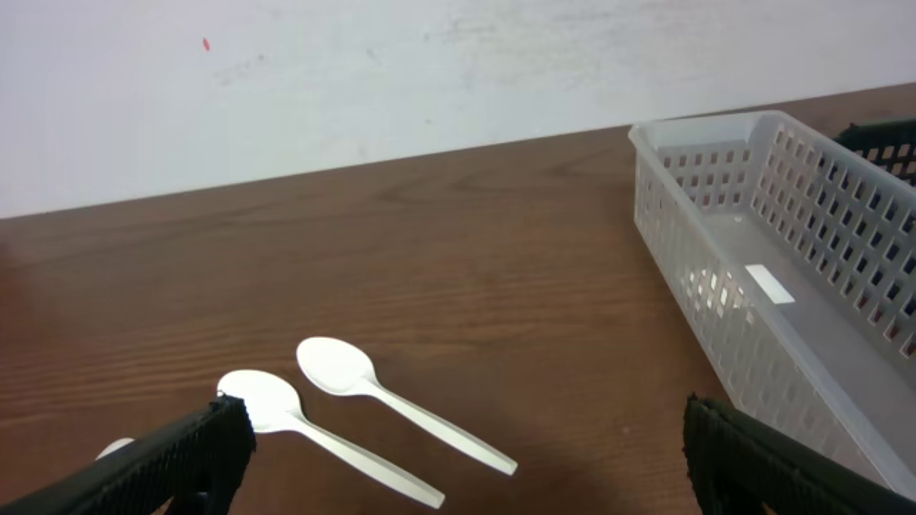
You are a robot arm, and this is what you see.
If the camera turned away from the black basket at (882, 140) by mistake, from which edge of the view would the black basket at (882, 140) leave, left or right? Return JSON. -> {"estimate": "right"}
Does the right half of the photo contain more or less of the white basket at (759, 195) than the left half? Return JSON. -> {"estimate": "more"}
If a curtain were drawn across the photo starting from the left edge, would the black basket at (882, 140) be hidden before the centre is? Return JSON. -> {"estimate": "no"}
